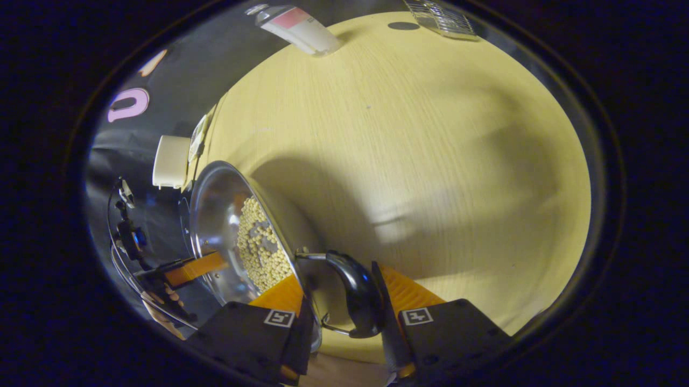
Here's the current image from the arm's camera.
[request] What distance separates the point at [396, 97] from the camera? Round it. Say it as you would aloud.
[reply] fourteen centimetres
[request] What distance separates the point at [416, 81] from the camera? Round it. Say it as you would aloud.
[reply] thirteen centimetres
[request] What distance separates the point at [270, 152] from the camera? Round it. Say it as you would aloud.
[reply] twenty-two centimetres
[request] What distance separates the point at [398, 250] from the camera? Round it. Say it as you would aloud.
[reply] fourteen centimetres
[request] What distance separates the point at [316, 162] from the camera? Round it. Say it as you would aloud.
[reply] eighteen centimetres
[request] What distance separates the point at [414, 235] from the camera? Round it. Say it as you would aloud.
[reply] fourteen centimetres
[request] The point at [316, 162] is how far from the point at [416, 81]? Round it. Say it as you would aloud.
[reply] fifteen centimetres
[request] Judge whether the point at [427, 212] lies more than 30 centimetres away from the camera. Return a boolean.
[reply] false
